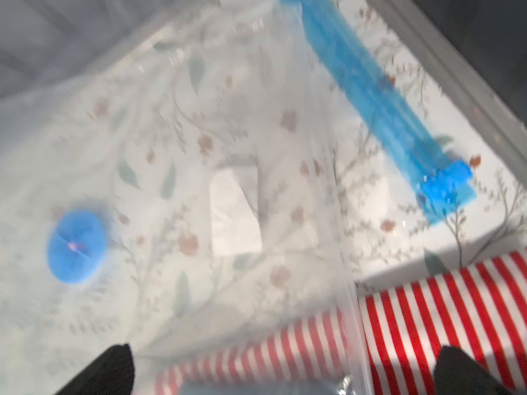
Looking at the image, how far left or right of the fingertips is the red-striped cloth at pixel (x=488, y=312) (centimeters)? Use a full sentence.
=> To line the gripper up with the red-striped cloth at pixel (x=488, y=312), it needs to move 11.0 cm to the right.
Estimate the camera's range to the red-striped cloth at pixel (x=488, y=312). Use centimeters. Use a full sentence.
=> In this image, the depth of the red-striped cloth at pixel (x=488, y=312) is roughly 17.7 cm.
